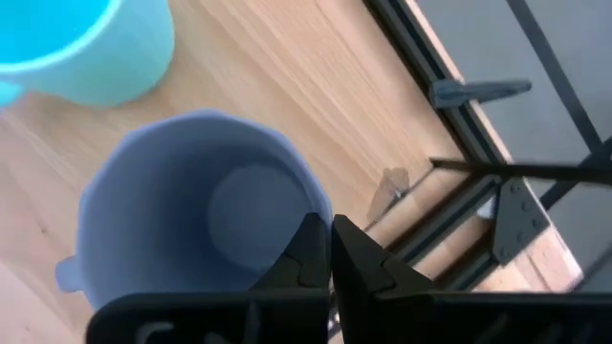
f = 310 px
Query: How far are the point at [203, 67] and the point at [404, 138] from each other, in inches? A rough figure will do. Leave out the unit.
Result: 6
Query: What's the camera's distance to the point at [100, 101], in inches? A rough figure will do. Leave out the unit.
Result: 6
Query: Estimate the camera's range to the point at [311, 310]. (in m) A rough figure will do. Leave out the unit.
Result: 0.04
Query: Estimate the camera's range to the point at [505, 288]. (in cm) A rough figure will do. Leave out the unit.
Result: 30
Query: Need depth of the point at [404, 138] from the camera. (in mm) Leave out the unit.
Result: 226
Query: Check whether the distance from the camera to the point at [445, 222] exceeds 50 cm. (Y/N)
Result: N
